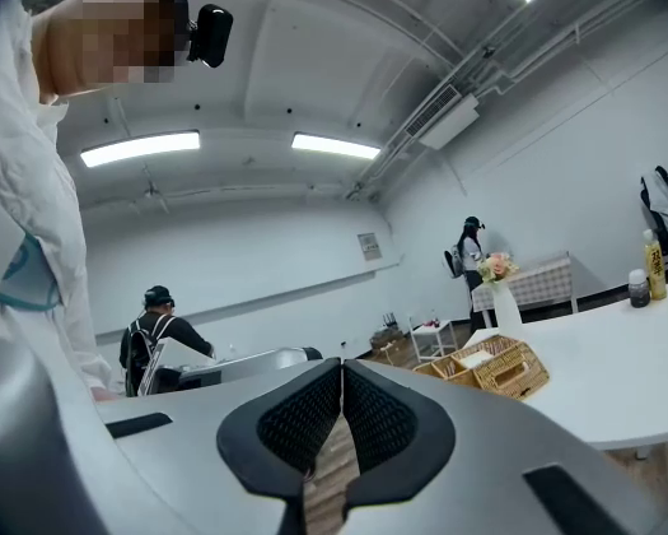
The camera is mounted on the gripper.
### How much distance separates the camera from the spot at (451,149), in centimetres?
248.6 centimetres.

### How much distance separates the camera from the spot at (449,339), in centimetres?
242.8 centimetres.

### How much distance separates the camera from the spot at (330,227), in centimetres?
345.0 centimetres.

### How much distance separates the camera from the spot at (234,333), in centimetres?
241.1 centimetres.

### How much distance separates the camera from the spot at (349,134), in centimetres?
253.6 centimetres.

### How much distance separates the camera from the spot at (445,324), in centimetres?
203.6 centimetres.

